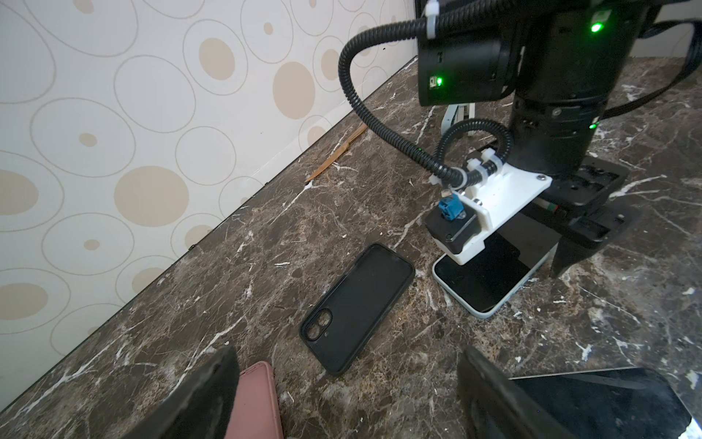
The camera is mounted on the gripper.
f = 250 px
Input: am i left of the pink case @ (256, 402)
Output: No
Input: Relative to where the hand is now, is the black phone case @ (357, 307) left or right? Tell me briefly.
Output: Hmm, right.
Input: To aim the TCP right at the pink case @ (256, 402), is that up or down in the image? Tell me briefly.
Output: Down, in its own frame.
Input: How far should I advance the hand so its fingertips are level with the black phone case @ (357, 307)? Roughly is fine. Tell me briefly.
Output: About 161 mm, forward only.
Input: Quick check: fingertips to the pink case @ (256, 402), along the approach axis, how far? Roughly is fine. Tell me briefly.
Output: Approximately 96 mm.
